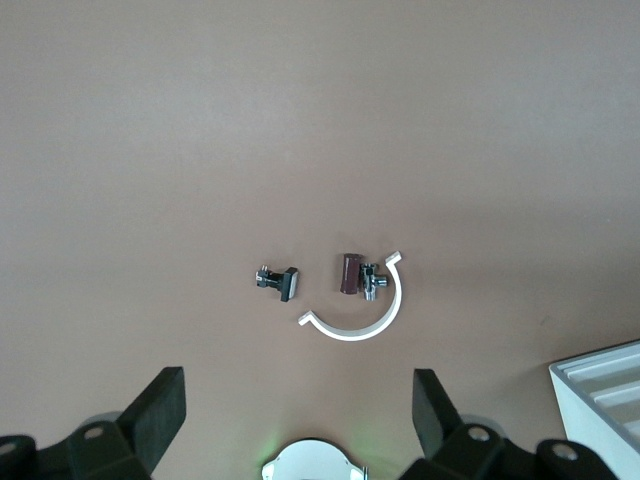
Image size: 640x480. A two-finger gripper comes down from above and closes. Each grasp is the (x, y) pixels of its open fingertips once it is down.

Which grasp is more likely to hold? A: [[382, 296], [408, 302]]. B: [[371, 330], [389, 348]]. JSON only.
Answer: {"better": "A", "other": "finger_hits_object"}

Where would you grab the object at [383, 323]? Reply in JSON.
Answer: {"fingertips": [[372, 314], [384, 332]]}

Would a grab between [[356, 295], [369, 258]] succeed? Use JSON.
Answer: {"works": true}

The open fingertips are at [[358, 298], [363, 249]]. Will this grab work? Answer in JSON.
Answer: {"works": true}

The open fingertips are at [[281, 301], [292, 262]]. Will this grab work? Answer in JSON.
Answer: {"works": true}

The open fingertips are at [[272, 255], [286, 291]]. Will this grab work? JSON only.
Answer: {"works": false, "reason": "finger_hits_object"}

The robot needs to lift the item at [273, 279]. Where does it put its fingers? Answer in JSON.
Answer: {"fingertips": [[280, 303], [283, 260]]}

